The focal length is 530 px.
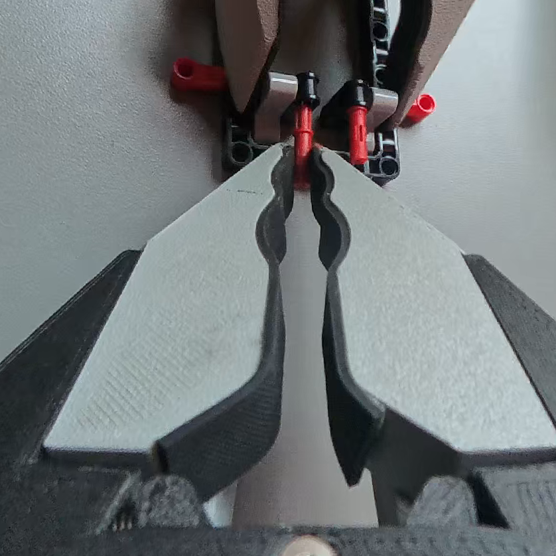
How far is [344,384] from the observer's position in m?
0.075

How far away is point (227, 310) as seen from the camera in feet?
0.282

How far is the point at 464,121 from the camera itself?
0.184 metres

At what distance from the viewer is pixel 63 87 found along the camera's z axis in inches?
5.71

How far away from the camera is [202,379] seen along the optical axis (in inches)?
2.99

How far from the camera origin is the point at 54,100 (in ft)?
0.473
